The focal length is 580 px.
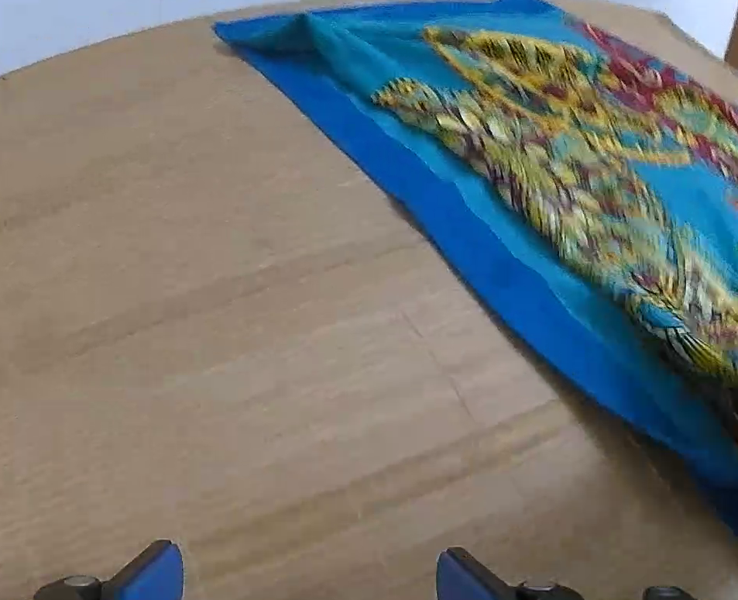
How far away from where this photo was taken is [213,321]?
0.876 feet

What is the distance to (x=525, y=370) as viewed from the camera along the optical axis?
25.6cm

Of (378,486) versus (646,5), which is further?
(646,5)

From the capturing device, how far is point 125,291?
0.280m

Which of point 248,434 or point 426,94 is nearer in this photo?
point 248,434

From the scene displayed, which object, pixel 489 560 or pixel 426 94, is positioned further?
pixel 426 94

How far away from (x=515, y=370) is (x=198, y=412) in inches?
5.58

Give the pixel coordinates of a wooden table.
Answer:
(80, 301)

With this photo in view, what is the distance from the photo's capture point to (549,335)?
26.9cm

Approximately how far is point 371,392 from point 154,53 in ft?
1.494

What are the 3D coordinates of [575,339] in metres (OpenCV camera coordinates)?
(0.101, 0.016, 0.269)

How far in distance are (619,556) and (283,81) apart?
0.419 m

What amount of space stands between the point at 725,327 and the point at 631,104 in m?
0.272

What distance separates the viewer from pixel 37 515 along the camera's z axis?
19.1 centimetres

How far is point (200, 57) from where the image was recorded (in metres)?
0.502

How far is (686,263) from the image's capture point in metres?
0.315

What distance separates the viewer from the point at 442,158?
37.2 centimetres

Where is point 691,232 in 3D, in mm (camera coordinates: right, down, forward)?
(214, -54, 339)
